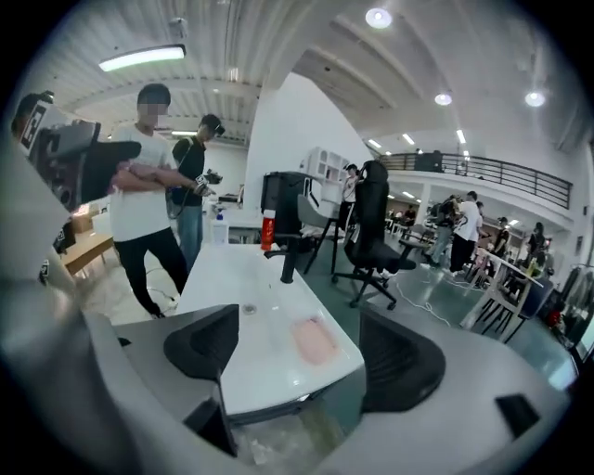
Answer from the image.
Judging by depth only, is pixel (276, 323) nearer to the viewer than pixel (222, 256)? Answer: yes
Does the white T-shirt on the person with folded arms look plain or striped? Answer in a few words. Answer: It looks plain.
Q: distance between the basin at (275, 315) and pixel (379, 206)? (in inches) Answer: 35.2in
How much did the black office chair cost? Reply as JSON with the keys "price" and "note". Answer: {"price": null, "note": "The photo doesn't show what the chair cost."}
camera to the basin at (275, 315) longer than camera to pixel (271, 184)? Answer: no
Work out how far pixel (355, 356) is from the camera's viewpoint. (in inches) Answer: 9.7in
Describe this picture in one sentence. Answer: A wide-angle view past dark gripper jaws shows a white sink with a black faucet in a large, bright indoor space, with people standing around, office chairs and an upper level with a railing.
